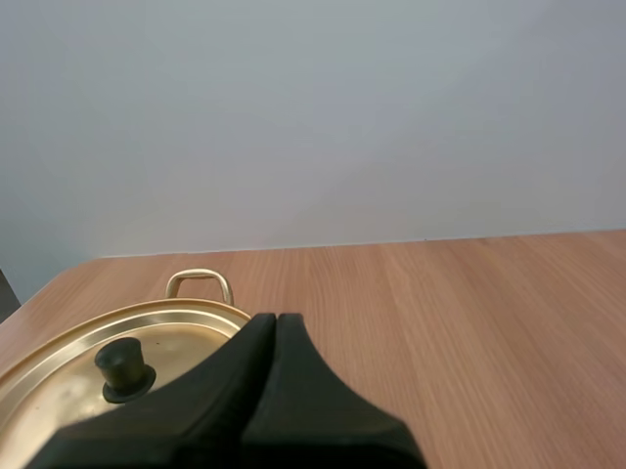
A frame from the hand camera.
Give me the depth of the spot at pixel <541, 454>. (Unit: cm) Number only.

23.6

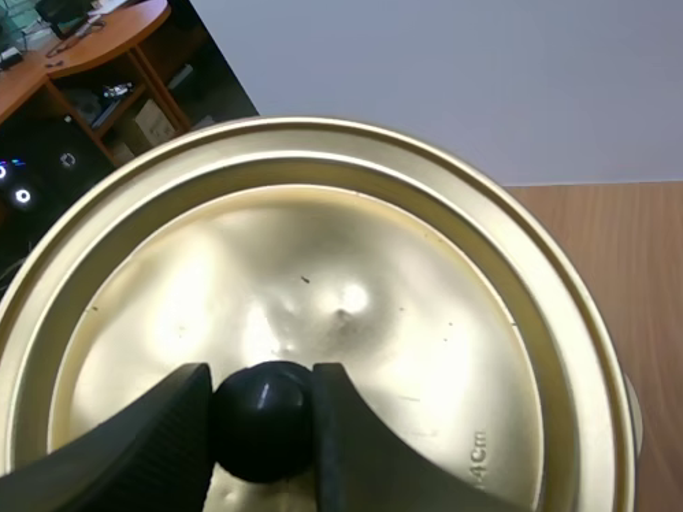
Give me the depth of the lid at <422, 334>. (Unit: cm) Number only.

14.2

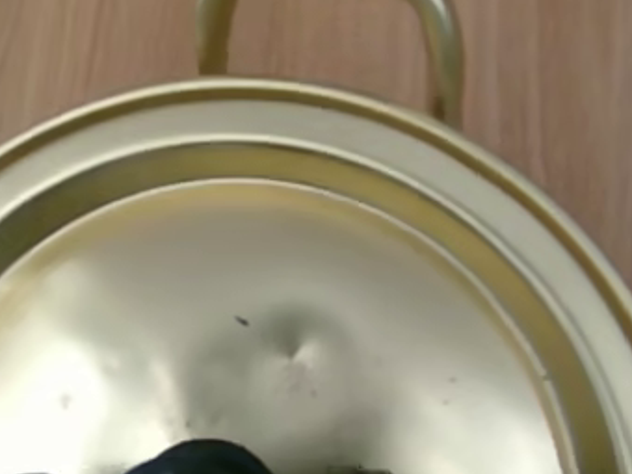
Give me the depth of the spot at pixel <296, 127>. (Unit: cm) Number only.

13.6

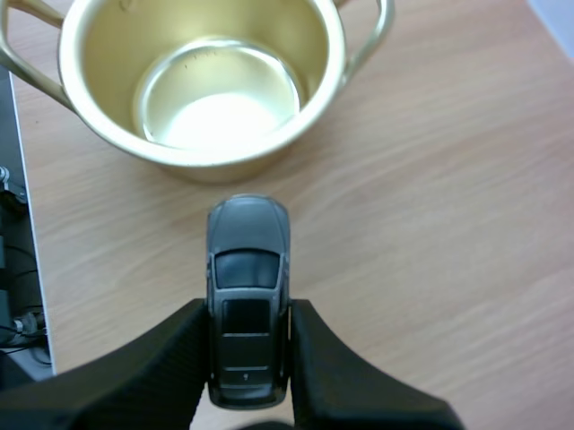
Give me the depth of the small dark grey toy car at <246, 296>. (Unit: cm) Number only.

10.4

